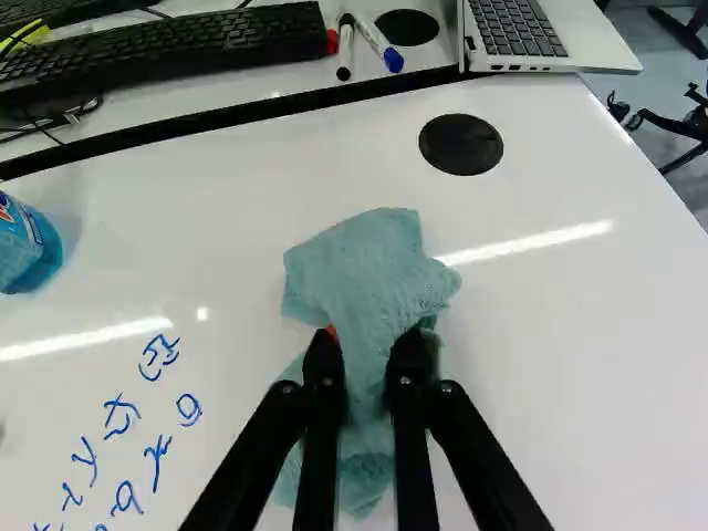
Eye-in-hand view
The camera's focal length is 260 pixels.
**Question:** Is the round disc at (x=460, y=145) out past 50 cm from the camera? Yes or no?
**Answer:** no

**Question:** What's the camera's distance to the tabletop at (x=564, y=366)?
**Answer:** 20.2 cm

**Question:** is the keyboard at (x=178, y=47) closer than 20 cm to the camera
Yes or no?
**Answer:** no

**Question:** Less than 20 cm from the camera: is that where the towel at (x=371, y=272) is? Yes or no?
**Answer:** yes

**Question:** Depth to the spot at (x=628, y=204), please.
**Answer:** 25.6 cm

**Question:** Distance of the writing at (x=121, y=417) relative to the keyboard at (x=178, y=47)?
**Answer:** 39.7 cm

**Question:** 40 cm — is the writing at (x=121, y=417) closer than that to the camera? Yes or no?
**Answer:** yes

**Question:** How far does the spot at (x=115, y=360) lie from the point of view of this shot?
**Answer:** 20.8 cm

